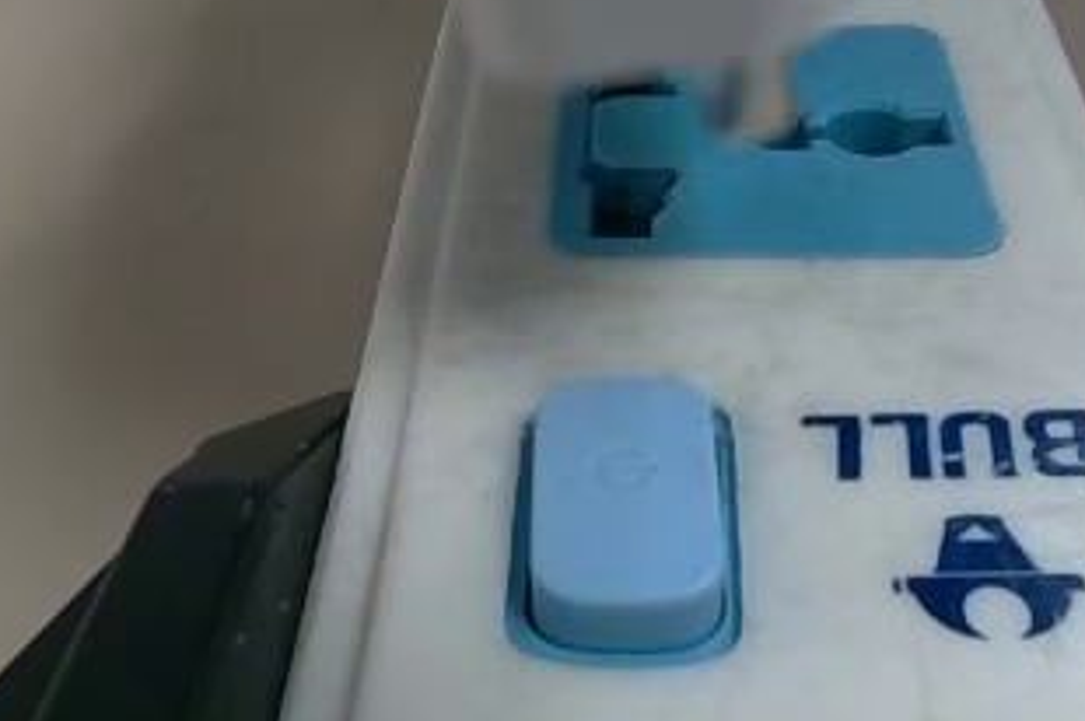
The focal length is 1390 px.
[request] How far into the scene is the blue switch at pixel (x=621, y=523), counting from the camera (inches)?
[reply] In camera coordinates, the blue switch at pixel (x=621, y=523) has a depth of 3.0 inches.
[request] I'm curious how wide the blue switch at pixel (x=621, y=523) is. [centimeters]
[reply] To fit around the blue switch at pixel (x=621, y=523), the fingers should spread 1.2 centimeters.
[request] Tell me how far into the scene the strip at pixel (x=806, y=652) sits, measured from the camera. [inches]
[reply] From the viewpoint of this photo, the strip at pixel (x=806, y=652) is 3.0 inches away.
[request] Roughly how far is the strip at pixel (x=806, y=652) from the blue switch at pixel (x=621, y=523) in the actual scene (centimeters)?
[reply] The actual distance between the strip at pixel (x=806, y=652) and the blue switch at pixel (x=621, y=523) is close to 1.2 centimeters.
